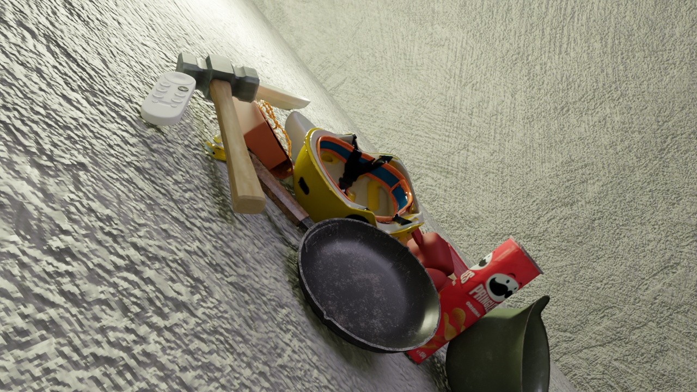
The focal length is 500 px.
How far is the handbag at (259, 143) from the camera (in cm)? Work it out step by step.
Opposite edges: (235, 97), (283, 178)
True size across the line of sight ≈ 15.7 cm
Size in the image = √((283 − 235)² + (178 − 97)²) = 94 px
Distance from the camera = focal length × true size / size in the image = 500 × 15.7 / 94 = 83.5 cm
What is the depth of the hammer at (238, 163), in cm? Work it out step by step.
Opposite edges: (190, 54), (256, 214)
True size across the line of sight ≈ 23.0 cm
Size in the image = √((256 − 190)² + (214 − 54)²) = 173 px
Distance from the camera = focal length × true size / size in the image = 500 × 23.0 / 173 = 66.5 cm
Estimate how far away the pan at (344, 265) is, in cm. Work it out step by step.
Opposite edges: (251, 153), (429, 339)
True size across the line of sight ≈ 33.6 cm
Size in the image = √((429 − 251)² + (339 − 153)²) = 257 px
Distance from the camera = focal length × true size / size in the image = 500 × 33.6 / 257 = 65.4 cm
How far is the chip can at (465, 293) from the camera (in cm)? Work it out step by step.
Opposite edges: (406, 353), (532, 259)
True size across the line of sight ≈ 24.0 cm
Size in the image = √((532 − 406)² + (353 − 259)²) = 157 px
Distance from the camera = focal length × true size / size in the image = 500 × 24.0 / 157 = 76.4 cm
